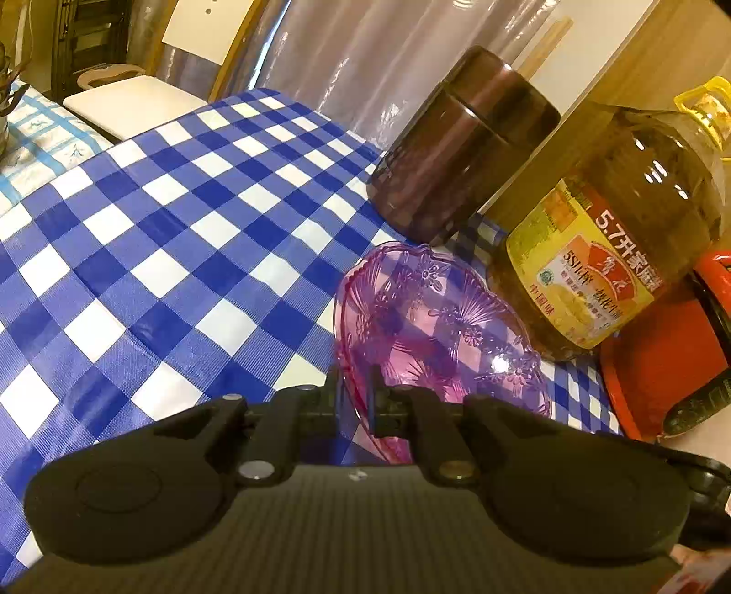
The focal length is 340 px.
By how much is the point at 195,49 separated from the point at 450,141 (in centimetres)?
111.0

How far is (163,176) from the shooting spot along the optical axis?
22.5 centimetres

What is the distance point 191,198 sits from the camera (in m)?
0.227

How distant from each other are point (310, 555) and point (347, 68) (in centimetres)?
135.5

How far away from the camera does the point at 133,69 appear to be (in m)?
1.195

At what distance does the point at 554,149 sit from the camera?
1.150 feet

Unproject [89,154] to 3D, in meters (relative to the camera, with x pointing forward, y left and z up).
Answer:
(0.528, 0.583, 0.295)

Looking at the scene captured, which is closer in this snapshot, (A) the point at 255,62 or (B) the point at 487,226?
(B) the point at 487,226

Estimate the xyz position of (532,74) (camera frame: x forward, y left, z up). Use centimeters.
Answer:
(55.4, -37.8, 46.2)

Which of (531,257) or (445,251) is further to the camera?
(445,251)

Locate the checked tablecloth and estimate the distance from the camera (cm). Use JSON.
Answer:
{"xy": [160, 228], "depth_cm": 19.9}

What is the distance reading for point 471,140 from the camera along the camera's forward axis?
0.268 meters

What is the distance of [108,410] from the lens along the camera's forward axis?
124 mm

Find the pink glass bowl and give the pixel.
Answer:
(434, 329)

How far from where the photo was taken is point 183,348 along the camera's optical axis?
0.165 meters

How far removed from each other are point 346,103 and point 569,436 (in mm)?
1345

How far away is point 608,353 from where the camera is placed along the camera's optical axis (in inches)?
15.53

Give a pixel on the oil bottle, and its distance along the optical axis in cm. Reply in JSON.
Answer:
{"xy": [612, 237], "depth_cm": 23.0}

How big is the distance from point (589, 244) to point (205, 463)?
0.312 meters

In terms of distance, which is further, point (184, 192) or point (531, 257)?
point (531, 257)
